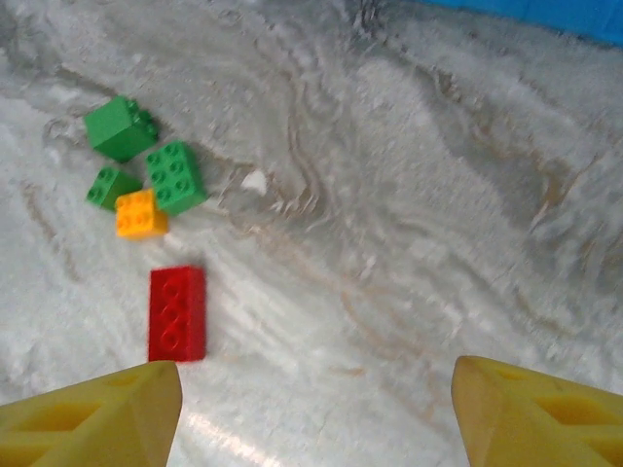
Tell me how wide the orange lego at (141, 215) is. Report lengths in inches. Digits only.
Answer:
1.3
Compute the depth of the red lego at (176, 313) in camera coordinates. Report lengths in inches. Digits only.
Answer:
10.1
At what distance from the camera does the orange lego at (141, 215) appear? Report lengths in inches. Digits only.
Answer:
10.9
